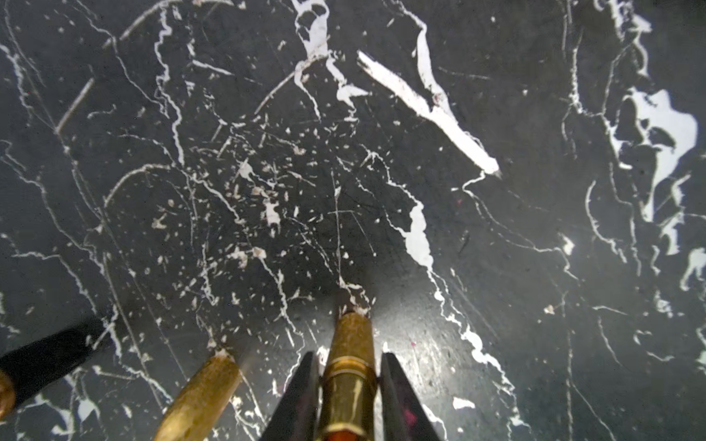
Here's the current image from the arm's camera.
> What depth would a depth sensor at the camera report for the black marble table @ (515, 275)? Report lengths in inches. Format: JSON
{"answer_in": 4.9}
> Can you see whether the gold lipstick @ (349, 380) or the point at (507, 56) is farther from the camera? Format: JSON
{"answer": "point at (507, 56)"}
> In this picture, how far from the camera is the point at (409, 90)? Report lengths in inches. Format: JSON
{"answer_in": 4.7}
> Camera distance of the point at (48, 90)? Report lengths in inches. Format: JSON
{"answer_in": 4.5}
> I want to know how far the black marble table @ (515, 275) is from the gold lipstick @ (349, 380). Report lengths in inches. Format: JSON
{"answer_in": 3.6}
